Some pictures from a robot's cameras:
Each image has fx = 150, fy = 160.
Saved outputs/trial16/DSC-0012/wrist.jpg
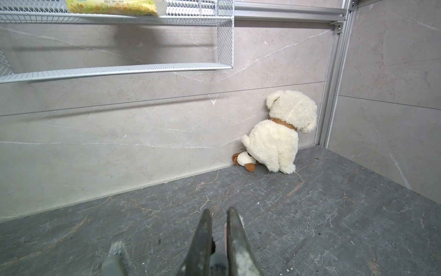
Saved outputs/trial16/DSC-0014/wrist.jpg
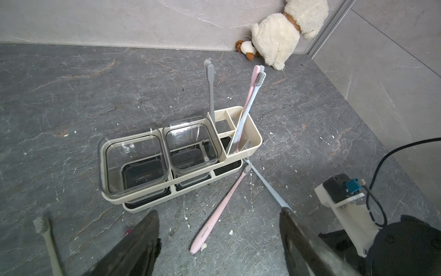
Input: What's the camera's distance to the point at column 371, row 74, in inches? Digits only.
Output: 21.9
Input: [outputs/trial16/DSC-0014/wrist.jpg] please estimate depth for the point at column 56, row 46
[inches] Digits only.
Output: 15.8
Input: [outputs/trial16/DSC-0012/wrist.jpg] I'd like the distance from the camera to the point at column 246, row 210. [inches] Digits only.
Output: 13.9
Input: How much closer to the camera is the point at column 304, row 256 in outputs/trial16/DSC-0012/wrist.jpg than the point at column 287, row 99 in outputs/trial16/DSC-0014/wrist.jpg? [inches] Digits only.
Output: 9.7
